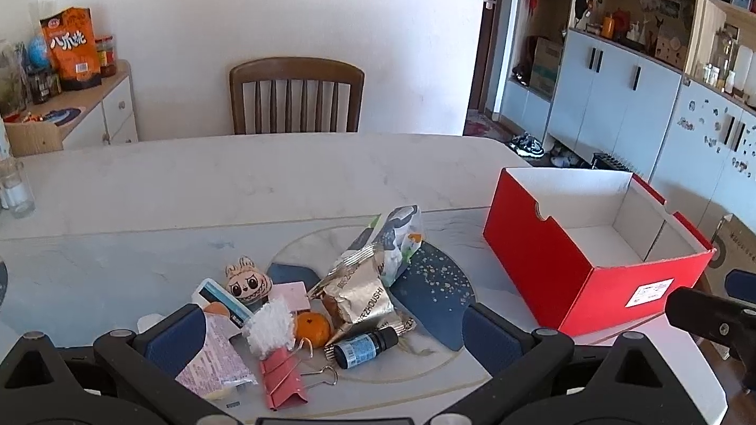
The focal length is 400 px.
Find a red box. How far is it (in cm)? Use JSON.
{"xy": [574, 267], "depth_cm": 35.0}
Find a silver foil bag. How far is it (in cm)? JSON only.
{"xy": [360, 292], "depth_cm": 37.9}
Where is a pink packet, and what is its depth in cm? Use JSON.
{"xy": [213, 361], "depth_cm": 33.1}
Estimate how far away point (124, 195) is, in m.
0.584
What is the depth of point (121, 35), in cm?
113.6
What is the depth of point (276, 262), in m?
0.479
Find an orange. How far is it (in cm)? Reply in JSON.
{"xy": [313, 328], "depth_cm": 36.6}
